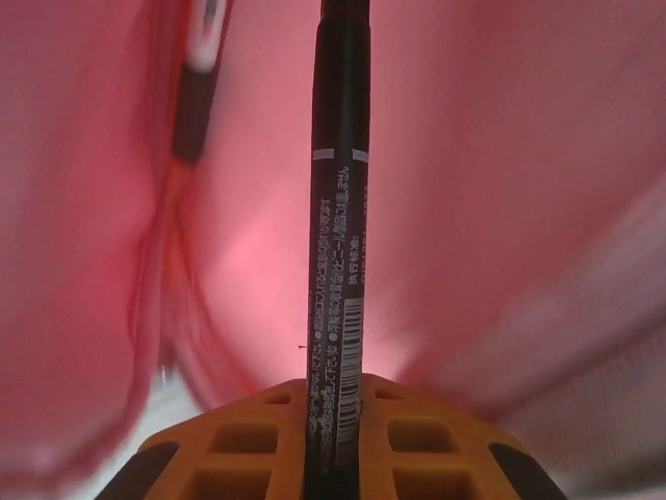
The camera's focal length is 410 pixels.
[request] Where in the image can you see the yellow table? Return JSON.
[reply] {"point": null}
[request] dist the spot at pixel (322,334) to the spot at pixel (256,433)? Measure in cm. Return JSON.
[reply] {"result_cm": 2.5}
[request] Locate the slim black pen with one point. Return JSON.
[reply] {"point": [339, 208]}
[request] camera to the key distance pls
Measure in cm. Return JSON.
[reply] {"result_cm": null}
